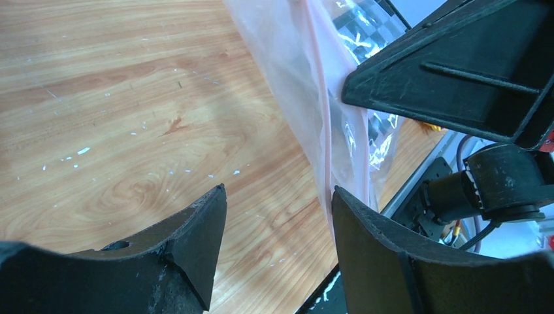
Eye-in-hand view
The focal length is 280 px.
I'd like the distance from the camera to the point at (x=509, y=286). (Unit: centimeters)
3.9 cm, roughly.
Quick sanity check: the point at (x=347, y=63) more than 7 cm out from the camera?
yep
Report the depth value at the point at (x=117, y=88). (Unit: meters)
The point at (x=117, y=88) sits about 0.245 m away.
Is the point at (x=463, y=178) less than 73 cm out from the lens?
yep
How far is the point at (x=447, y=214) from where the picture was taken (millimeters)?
Roughly 386 mm from the viewpoint.
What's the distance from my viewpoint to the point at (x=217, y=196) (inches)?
Looks like 4.9 in.
